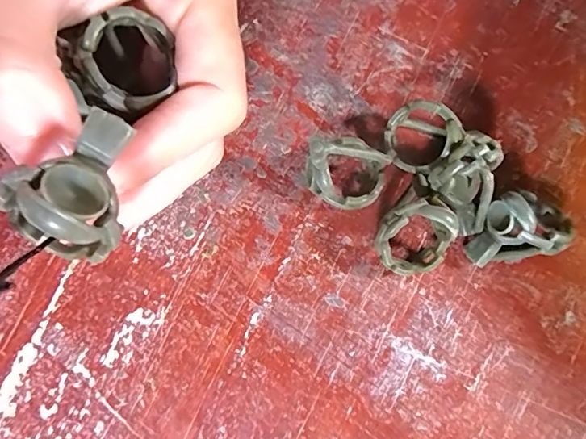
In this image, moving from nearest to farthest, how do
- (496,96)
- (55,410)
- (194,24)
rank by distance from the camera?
(194,24)
(55,410)
(496,96)

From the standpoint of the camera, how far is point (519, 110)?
0.550 feet

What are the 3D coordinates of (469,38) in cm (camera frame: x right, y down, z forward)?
(6.8, -7.0, 17.4)

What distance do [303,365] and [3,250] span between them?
0.350 feet

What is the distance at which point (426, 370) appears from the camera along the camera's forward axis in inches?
5.76

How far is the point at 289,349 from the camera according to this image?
5.76 inches

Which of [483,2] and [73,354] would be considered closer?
[73,354]

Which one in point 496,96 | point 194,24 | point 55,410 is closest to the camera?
point 194,24

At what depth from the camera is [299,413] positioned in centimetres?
14.2

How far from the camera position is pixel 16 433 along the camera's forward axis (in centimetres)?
13.8

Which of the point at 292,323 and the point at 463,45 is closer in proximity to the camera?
the point at 292,323

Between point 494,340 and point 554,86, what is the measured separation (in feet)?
0.322

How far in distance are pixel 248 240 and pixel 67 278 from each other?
2.39 inches

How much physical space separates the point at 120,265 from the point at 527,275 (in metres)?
0.137

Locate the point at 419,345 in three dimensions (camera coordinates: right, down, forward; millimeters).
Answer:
(42, 42, 148)

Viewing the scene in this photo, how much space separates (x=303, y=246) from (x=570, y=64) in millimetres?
124

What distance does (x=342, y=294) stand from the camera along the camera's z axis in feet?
0.496

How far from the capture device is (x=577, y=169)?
6.42 inches

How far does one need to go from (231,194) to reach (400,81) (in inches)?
3.00

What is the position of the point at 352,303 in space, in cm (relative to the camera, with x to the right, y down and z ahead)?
(2.0, 2.8, 15.1)

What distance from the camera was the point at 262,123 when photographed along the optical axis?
0.537 feet

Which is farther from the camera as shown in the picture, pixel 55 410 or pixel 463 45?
pixel 463 45

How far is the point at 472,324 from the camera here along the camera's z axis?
15.0cm
